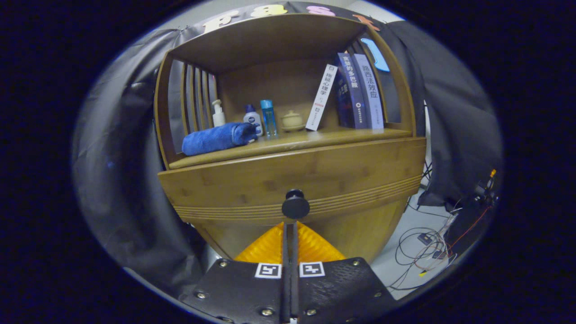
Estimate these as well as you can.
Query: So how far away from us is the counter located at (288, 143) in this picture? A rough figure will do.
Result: about 23 centimetres
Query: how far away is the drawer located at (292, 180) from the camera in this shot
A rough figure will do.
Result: about 22 centimetres
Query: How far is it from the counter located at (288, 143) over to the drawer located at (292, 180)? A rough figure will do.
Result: about 7 centimetres
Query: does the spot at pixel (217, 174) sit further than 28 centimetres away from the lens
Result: no
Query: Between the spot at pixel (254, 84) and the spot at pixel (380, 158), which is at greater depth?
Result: the spot at pixel (254, 84)
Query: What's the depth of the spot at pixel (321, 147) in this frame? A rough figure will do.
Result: about 22 centimetres
